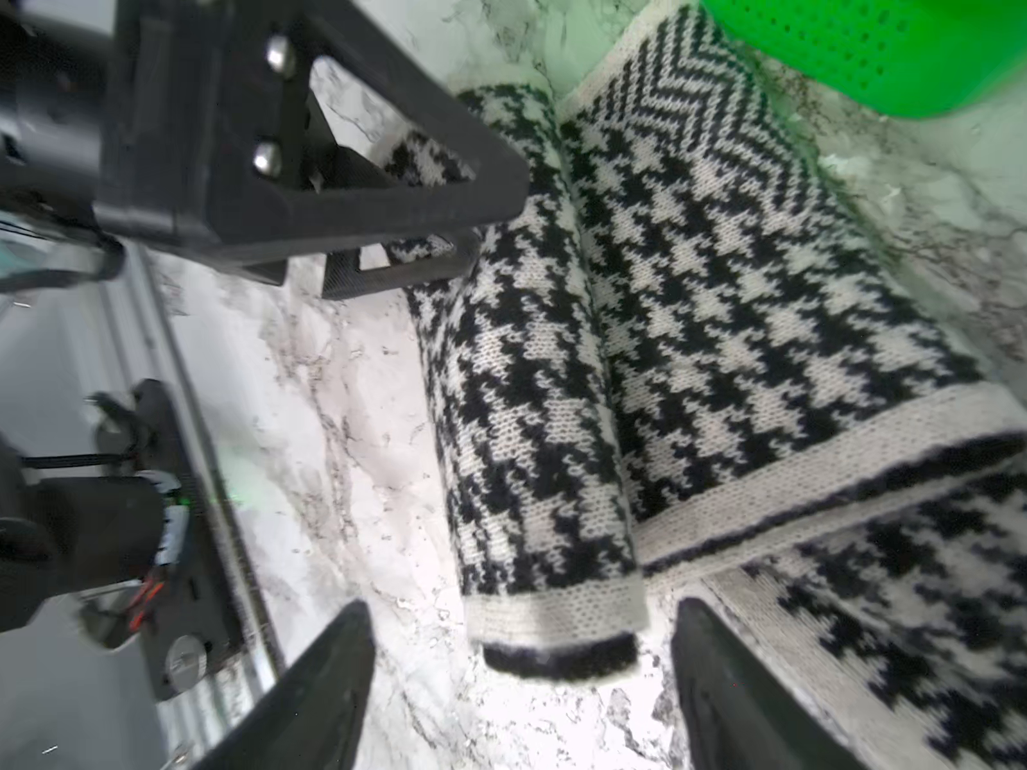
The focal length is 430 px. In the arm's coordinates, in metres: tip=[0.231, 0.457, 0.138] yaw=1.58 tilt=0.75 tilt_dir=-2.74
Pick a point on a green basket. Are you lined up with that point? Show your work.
Green basket: pixel (913, 57)
Spot straight below the gripper: (563, 583)
Error right in the picture ~ 0.133 m
Error up in the picture ~ 0.179 m
Picture right, in the arm's axes = (cos(yaw), sin(yaw)) = (cos(1.58), sin(1.58)) = (-0.009, 1.000)
Picture up, in the arm's axes = (-sin(yaw), cos(yaw)) = (-1.000, -0.009)
Move = error right * picture right + error up * picture up = 0.133 * (-0.009, 1.000) + 0.179 * (-1.000, -0.009) = (-0.180, 0.131) m
Goal = tip + move = (0.231, 0.457) + (-0.180, 0.131) = (0.051, 0.588) m
Length of the move = sqrt((-0.180)**2 + 0.131**2) = 0.223 m
Lined up (within 0.02 m)? 0.223 >= 0.02, so no
